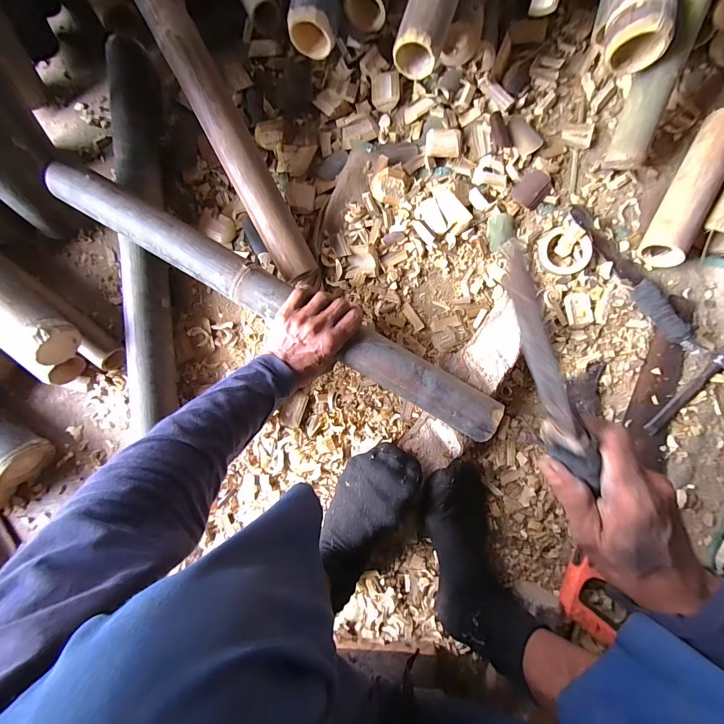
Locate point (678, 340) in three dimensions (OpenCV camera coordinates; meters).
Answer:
(0.454, -0.031, 0.478)

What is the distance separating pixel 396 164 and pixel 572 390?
17.20 inches

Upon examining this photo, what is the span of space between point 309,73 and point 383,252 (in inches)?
12.36

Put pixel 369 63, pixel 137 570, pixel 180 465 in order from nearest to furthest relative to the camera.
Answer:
1. pixel 137 570
2. pixel 180 465
3. pixel 369 63

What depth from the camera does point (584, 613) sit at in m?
0.47

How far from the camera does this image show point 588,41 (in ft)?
1.69

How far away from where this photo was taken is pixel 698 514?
0.49m

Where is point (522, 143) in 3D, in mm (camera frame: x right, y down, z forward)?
(248, -338, 518)

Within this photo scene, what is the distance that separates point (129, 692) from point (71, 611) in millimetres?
102

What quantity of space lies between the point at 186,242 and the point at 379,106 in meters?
0.38

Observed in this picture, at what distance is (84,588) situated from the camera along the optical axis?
0.19m

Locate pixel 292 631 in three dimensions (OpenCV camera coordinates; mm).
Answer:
(-35, 134, 167)

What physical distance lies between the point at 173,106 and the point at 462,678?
100.2cm

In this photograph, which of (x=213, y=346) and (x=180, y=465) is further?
(x=213, y=346)

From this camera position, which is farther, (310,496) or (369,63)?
(369,63)

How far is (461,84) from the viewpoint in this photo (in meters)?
0.53

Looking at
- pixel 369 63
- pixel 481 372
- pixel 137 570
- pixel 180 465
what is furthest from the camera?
pixel 369 63

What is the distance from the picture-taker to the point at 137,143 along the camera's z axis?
505mm

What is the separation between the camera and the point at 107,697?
10.4 centimetres

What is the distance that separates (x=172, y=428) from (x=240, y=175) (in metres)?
0.35

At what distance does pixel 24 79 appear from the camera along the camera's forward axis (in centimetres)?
52.2

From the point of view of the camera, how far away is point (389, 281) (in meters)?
0.52

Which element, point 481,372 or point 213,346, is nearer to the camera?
point 481,372
